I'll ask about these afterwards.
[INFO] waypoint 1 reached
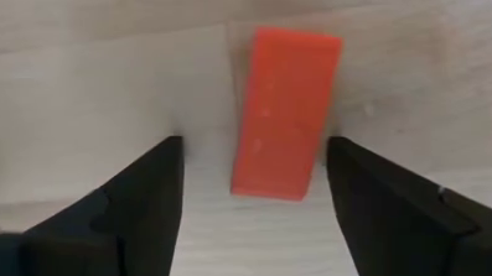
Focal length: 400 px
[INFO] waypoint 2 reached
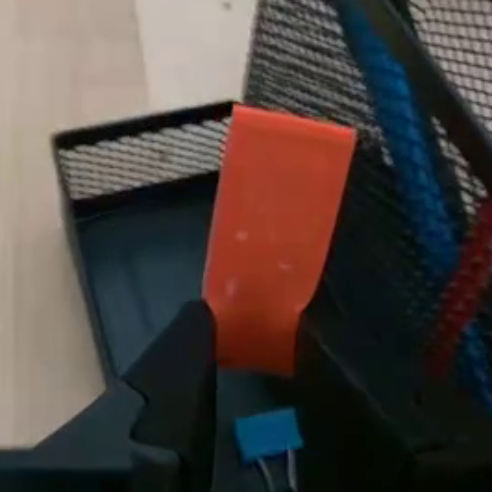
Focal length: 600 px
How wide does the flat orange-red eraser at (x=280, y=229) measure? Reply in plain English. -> From the image, the width of the flat orange-red eraser at (x=280, y=229) is estimated at 1.9 centimeters.
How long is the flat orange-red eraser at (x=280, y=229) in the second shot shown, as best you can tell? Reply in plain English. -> The overall length of the flat orange-red eraser at (x=280, y=229) in the second shot shown works out to 4.4 centimeters.
